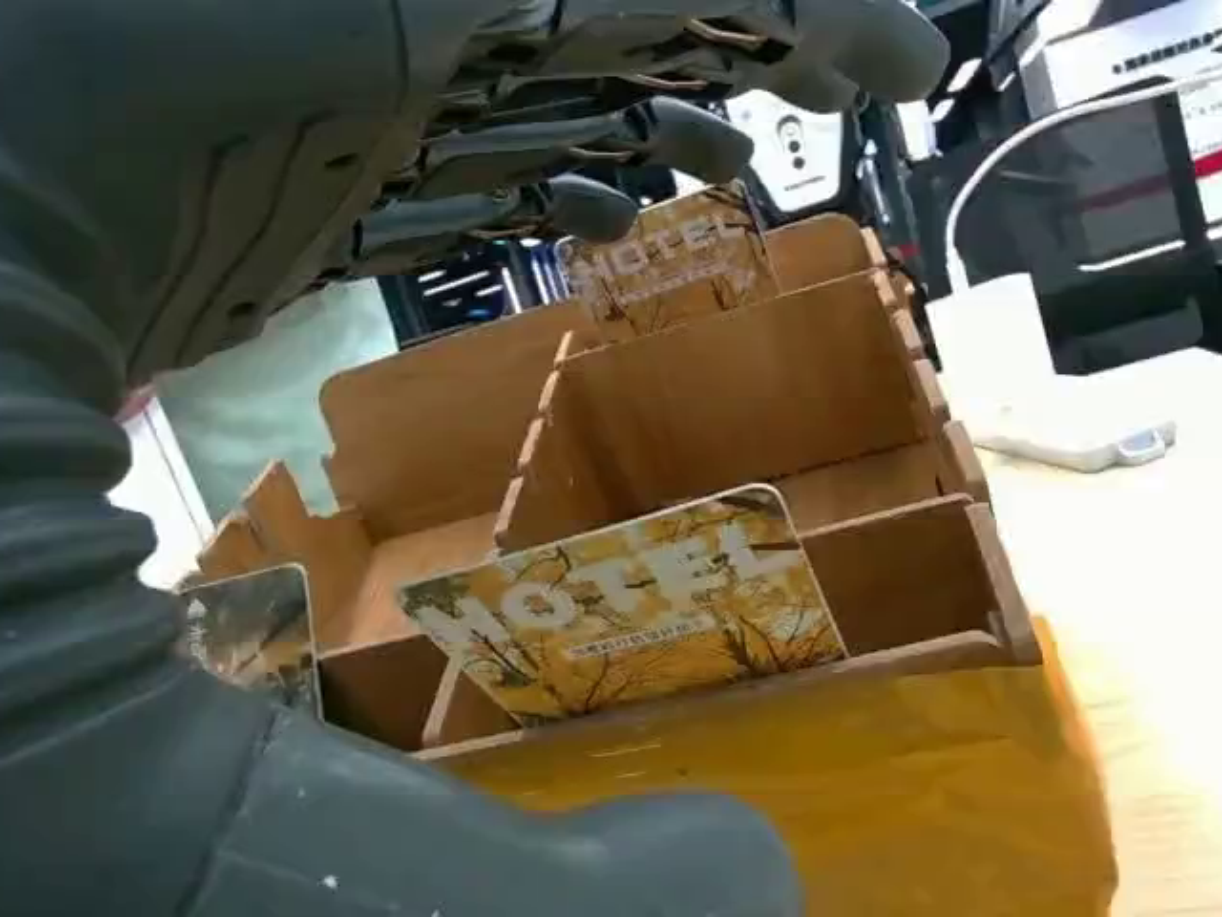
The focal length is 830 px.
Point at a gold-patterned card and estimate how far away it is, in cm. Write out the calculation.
Location: (684, 268)
Edges: (571, 292), (760, 236)
Span in pixels = √((760 − 571)² + (292 − 236)²) = 197 px
Real span ≈ 5.4 cm
Distance from the camera = focal length × real span ÷ span in pixels = 830 × 5.4 ÷ 197 = 22.8 cm
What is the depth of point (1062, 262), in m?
1.372
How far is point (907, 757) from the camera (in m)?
0.119
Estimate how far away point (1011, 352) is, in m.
0.424
